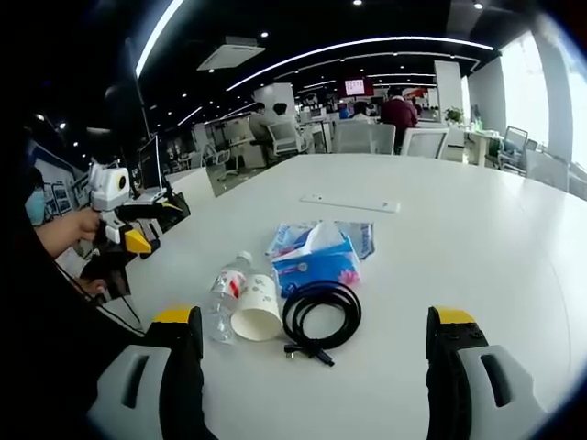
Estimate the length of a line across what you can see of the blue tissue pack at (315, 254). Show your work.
Real size ≈ 14.2 cm
Opposite edges: (270, 264), (353, 246)
Apparent size = sqrt((353 - 270)^2 + (264 - 246)^2) = 85 px
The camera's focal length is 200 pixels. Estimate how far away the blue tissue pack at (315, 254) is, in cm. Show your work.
Depth = focal length * real size / apparent size = 200 * 14.2 / 85 = 33.4 cm
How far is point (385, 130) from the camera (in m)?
0.971
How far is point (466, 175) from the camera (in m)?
0.615
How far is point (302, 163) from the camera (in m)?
1.043
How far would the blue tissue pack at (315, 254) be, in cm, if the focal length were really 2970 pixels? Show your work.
Depth = focal length * real size / apparent size = 2970 * 14.2 / 85 = 496.2 cm
